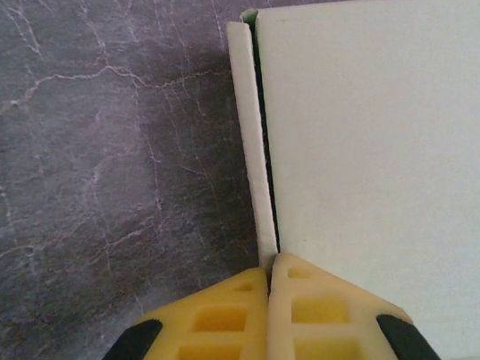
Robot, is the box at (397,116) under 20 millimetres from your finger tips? No.
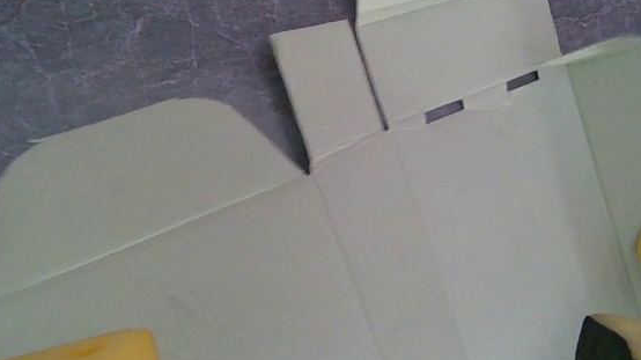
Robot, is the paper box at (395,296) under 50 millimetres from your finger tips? No.
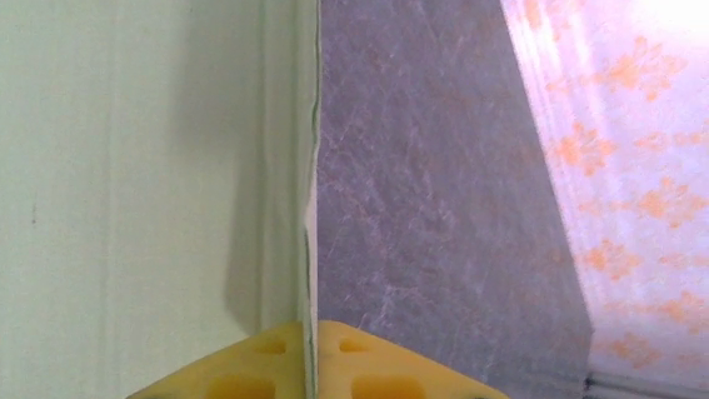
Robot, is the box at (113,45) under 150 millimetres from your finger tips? Yes.
